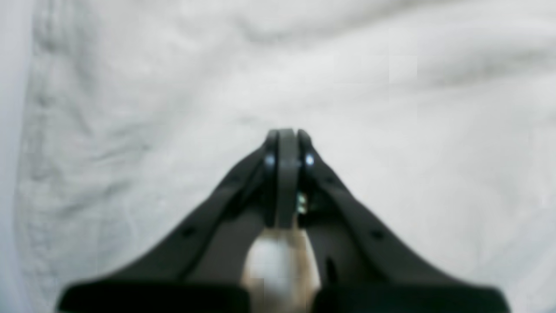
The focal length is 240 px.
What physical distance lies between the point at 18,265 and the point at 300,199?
0.443 ft

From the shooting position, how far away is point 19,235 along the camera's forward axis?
108 mm

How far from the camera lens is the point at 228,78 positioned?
4.76 inches

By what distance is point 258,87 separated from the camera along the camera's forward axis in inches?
4.86

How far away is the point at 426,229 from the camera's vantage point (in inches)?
5.34

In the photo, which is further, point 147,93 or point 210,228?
point 147,93

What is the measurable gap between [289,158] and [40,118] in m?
0.12

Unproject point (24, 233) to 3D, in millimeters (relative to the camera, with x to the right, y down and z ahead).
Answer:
(-122, 35, 109)

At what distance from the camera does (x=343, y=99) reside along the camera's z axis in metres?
0.13

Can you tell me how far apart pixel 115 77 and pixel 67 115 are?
29mm

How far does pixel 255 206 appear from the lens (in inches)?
3.71

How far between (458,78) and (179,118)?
0.502ft

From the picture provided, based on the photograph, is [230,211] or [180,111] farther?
[180,111]

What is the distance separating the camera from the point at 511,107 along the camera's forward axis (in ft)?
0.44

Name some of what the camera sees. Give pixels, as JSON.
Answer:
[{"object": "t-shirt", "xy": [391, 87]}]

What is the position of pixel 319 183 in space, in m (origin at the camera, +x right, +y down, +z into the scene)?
(0.013, 0.009, 0.086)

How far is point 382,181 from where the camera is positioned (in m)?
0.13
